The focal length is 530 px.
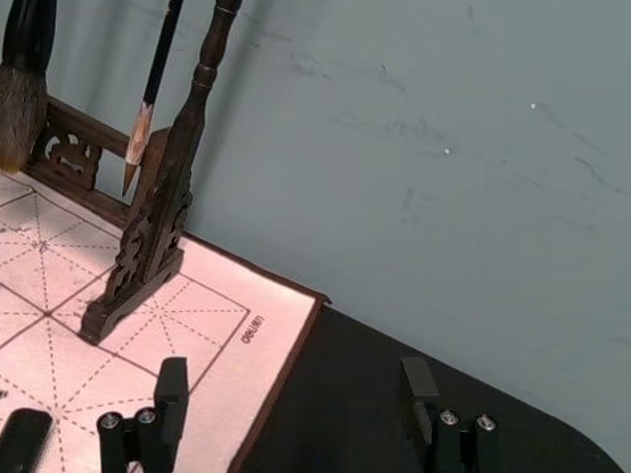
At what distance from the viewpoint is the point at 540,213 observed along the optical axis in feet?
1.253

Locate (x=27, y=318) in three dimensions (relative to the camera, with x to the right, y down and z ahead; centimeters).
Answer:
(-16.8, 4.8, 29.3)

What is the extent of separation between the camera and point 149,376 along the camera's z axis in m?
0.296

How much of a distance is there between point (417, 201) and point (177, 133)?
0.191 m

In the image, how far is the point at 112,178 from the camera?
42.1cm

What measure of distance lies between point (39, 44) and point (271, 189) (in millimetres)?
196

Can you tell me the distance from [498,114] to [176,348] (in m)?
0.264

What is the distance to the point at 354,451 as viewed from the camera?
310 mm

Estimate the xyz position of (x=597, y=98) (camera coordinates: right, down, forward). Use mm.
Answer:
(182, -89, 349)

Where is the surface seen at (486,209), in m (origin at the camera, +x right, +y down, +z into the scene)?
(0.123, -0.020, 0.388)

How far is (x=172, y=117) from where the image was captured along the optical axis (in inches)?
16.18

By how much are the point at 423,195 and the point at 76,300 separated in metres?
0.251

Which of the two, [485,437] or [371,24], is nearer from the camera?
[485,437]

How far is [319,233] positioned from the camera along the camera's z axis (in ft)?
1.371

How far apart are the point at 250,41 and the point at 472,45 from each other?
0.155 metres

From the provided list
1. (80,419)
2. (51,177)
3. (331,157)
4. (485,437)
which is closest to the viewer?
(485,437)

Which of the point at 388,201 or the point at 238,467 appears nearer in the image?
the point at 238,467

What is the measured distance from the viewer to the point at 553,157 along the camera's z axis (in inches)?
14.44

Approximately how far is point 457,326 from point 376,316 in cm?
6.3

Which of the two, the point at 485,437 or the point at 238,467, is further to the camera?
the point at 238,467

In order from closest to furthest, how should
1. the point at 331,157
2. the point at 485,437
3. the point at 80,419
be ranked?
the point at 485,437, the point at 80,419, the point at 331,157

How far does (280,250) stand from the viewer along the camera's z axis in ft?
1.405

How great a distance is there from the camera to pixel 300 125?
391 millimetres
